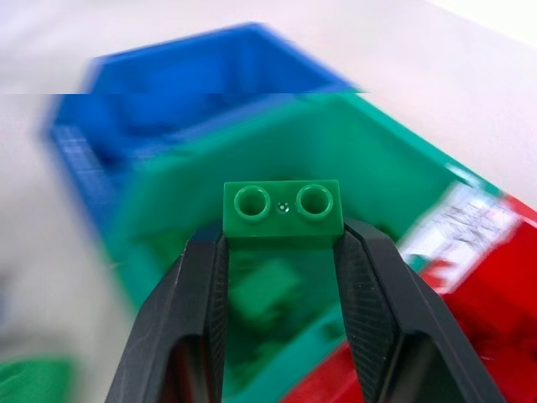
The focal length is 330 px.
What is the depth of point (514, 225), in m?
0.150
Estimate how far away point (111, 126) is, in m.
0.254
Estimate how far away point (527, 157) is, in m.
0.291
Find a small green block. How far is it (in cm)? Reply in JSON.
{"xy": [289, 214], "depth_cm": 8.8}
